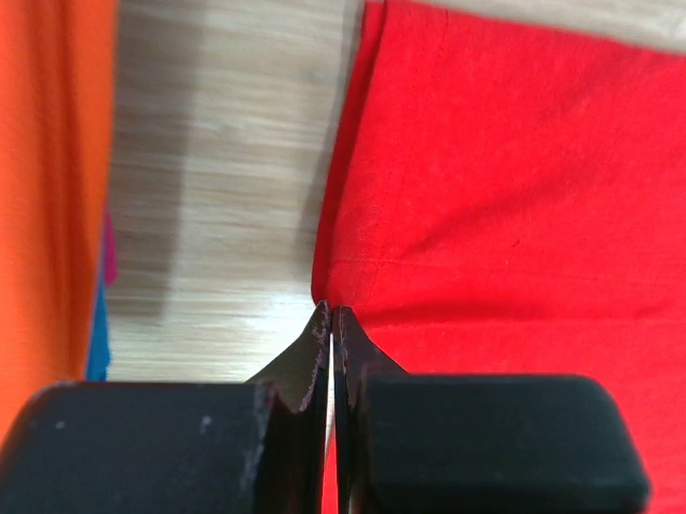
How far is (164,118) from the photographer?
0.135 meters

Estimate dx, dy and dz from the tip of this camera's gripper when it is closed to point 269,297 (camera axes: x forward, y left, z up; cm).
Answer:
(1.7, 2.6, 0.3)

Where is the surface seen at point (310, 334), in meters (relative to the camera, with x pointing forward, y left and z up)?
(0.111, 0.009, -0.020)

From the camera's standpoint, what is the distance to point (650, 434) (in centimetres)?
24.4

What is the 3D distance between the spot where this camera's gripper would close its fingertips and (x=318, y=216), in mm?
36

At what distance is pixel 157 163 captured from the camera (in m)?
0.140

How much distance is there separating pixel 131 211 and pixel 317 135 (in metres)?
0.070

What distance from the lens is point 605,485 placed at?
29 mm

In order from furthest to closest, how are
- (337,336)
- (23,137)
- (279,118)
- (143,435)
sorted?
(279,118) > (337,336) > (23,137) > (143,435)

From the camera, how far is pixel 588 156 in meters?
0.165

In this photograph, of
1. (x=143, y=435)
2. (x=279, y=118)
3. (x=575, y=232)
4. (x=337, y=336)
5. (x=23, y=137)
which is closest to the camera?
(x=143, y=435)

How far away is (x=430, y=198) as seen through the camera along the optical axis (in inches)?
6.22

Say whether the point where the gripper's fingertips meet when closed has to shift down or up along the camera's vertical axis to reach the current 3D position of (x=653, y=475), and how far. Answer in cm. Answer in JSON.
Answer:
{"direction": "down", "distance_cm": 11.5}

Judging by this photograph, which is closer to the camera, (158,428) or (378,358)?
(158,428)

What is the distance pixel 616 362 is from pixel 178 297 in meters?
0.214

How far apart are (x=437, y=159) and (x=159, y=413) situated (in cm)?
14.0

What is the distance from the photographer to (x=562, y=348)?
0.658 feet

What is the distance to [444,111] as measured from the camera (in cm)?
14.8

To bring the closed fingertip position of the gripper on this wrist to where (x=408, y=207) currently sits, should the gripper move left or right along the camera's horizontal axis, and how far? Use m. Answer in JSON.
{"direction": "right", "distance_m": 0.028}

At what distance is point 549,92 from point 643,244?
86 mm

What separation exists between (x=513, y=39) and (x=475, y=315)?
10.7cm

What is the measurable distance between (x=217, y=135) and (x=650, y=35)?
0.161 m

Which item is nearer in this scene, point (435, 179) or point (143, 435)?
point (143, 435)

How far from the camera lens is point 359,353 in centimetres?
9.6

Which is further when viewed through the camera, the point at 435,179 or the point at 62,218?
the point at 435,179

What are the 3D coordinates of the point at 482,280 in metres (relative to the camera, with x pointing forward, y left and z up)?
(0.173, -0.057, -0.009)

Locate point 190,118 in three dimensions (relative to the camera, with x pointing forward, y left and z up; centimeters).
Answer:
(13.7, 5.0, 4.6)
